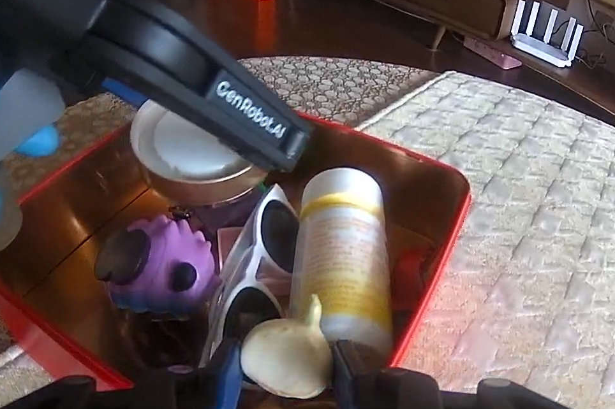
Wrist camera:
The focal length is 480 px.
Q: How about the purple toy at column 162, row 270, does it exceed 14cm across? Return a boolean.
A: False
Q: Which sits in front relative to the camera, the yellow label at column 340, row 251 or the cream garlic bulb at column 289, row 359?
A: The cream garlic bulb.
